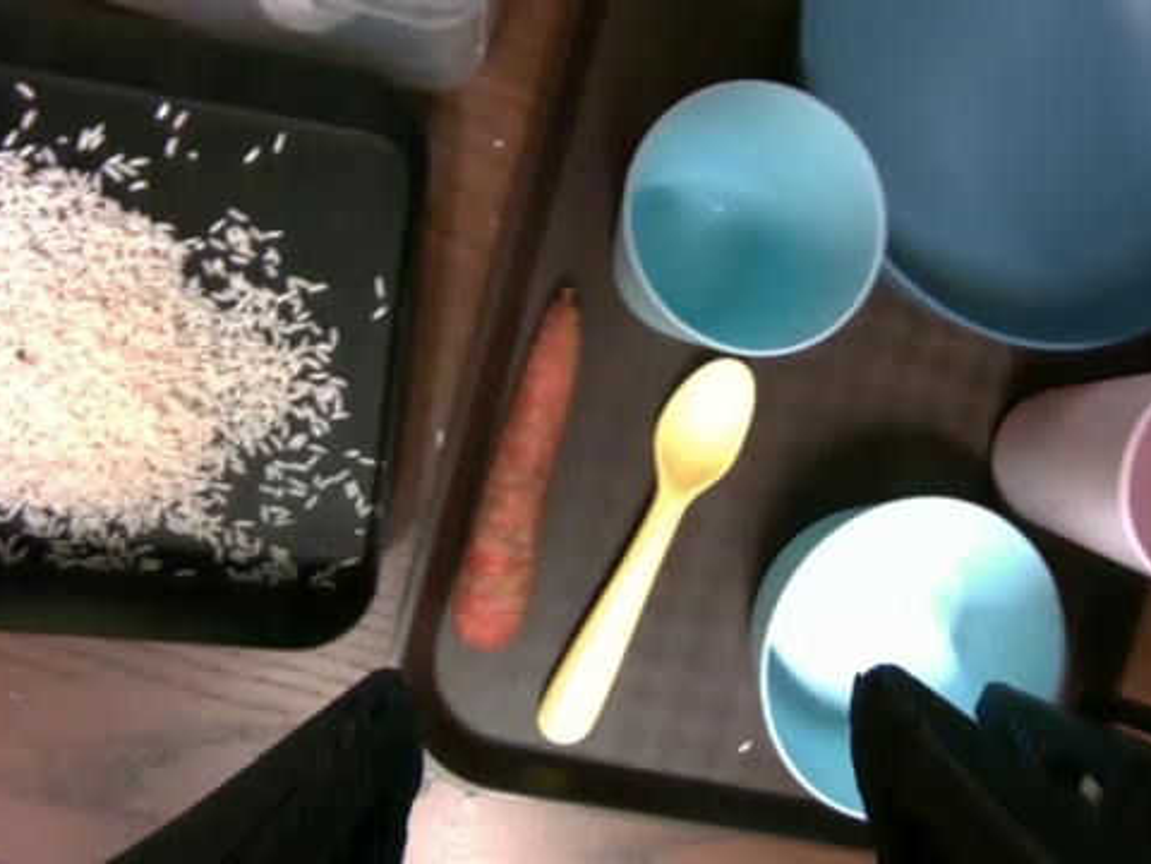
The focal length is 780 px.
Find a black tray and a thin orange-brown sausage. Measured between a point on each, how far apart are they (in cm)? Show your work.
Black tray: at (332, 193), depth ≈ 27.7 cm
Thin orange-brown sausage: at (497, 572), depth ≈ 27.1 cm
Gap across the image ≈ 14.7 cm
Depth gap = 27.7 − 27.1 = 0.6 cm
Distance = √(gap across the image² + depth gap²) = √(14.7² + 0.6²) = 14.7 cm
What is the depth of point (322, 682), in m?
0.290
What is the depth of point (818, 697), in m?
0.309
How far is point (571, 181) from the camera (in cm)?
29.2
